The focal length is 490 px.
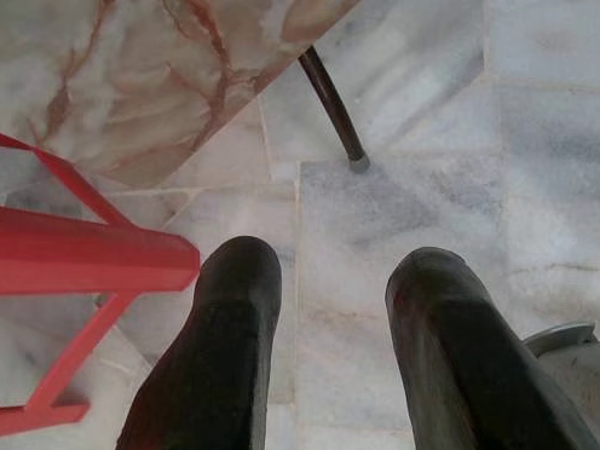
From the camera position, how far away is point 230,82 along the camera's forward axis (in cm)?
42.6

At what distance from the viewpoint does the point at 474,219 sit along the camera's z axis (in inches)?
24.80

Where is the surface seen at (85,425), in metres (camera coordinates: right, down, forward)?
(-0.329, 0.307, 0.729)

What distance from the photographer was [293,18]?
414mm

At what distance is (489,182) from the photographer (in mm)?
633

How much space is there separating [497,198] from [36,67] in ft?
1.74

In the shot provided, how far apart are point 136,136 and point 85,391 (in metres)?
0.51

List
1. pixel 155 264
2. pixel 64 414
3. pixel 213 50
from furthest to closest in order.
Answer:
pixel 64 414, pixel 155 264, pixel 213 50

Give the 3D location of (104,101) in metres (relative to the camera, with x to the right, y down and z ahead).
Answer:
(-0.140, -0.088, 0.353)

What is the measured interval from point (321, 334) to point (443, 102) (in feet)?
1.16

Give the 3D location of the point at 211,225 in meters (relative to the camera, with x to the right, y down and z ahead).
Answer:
(-0.130, 0.002, 0.717)

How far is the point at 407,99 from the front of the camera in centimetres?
67.1

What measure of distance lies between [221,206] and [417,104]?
1.013ft

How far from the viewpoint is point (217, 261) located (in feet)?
0.31

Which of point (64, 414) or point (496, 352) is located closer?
point (496, 352)

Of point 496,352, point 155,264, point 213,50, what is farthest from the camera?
point 155,264

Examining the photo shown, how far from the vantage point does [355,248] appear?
2.166 ft

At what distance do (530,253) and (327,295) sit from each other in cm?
26.5

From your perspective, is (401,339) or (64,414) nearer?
(401,339)

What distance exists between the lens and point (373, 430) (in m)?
0.62

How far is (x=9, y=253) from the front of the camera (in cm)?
43.2

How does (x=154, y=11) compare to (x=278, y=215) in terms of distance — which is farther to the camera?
(x=278, y=215)

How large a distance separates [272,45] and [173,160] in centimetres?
13.6
